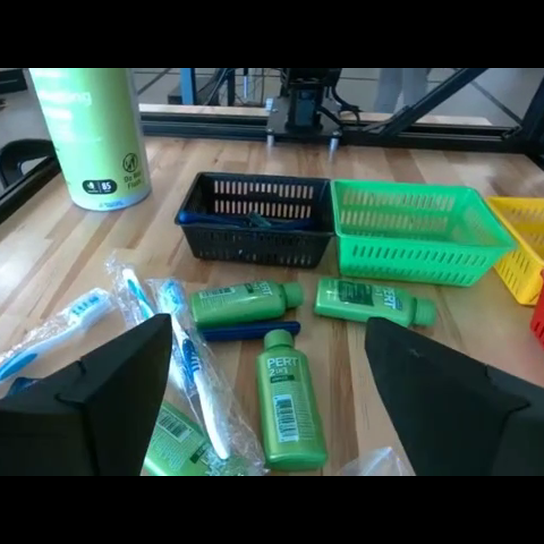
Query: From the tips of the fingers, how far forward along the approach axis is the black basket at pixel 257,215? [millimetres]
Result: 323 mm
